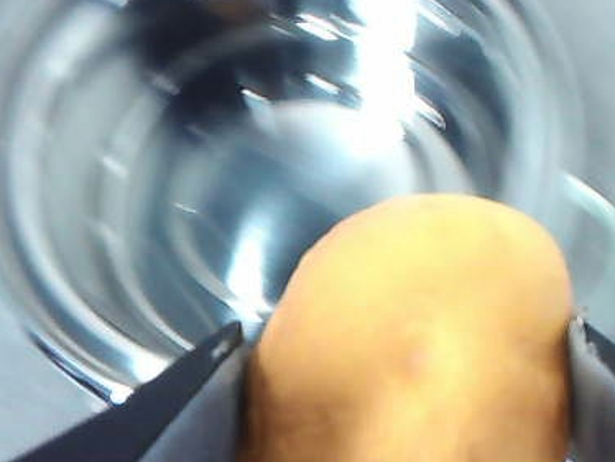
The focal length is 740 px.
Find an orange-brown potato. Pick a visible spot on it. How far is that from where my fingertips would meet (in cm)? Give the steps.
Where the fingertips would meet: at (405, 341), depth ≈ 13.4 cm
Orange-brown potato: at (410, 372), depth ≈ 12.1 cm
Forward = object depth - fingertip depth = 12.1 - 13.4 = -1.3 cm
Right of the fingertips ≈ 0.1 cm
Down from the fingertips ≈ 0.3 cm
Distance = √(forward² + right² + down²) = √((-1.3)² + 0.1² + 0.3²) = 1.3 cm
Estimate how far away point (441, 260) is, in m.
0.131
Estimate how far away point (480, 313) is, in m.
0.128
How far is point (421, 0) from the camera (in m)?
0.342
